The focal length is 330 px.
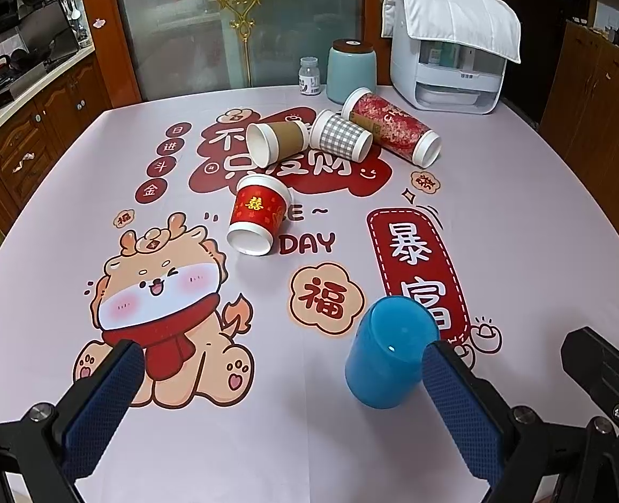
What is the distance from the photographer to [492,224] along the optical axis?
44.6 centimetres

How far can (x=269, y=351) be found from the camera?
322 mm

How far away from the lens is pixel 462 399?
0.08 meters

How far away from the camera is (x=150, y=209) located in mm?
459

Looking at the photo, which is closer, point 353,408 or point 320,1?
point 353,408

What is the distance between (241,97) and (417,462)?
0.78m

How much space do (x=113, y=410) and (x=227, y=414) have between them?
0.22 m

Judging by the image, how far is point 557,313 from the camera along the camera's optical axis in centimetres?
34.4

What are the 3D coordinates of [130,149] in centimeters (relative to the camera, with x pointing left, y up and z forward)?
(36.2, 21.0, 58.1)

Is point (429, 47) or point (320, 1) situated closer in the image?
point (429, 47)

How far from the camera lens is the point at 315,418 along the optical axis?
0.28m

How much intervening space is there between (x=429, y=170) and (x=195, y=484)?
54.8 cm

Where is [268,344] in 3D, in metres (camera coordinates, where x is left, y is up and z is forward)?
(0.041, -0.096, 0.327)

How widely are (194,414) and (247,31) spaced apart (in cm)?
82.7

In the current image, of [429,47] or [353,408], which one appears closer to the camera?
[353,408]

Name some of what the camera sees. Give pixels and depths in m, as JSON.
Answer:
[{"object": "blue plastic cup", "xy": [390, 349], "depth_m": 0.219}, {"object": "small bottle", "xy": [310, 75], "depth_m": 0.684}, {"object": "teal canister", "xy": [350, 68], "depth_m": 0.610}, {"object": "pink cloth", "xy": [521, 218], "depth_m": 0.458}]

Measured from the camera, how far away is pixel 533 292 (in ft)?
1.20

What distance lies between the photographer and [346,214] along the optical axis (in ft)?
1.48
